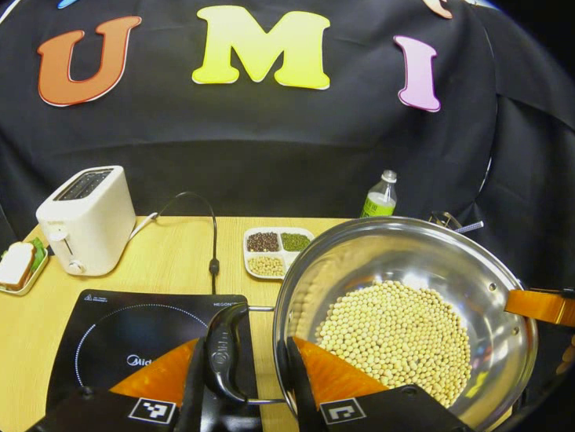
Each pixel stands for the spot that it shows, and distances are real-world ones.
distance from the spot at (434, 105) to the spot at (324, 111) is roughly 0.35 m
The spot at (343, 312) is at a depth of 0.21 m.
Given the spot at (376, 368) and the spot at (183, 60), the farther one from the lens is the spot at (183, 60).
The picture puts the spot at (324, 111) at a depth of 0.61 m.
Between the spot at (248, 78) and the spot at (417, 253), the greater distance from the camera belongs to the spot at (248, 78).
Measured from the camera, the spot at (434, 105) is 0.59 m away.
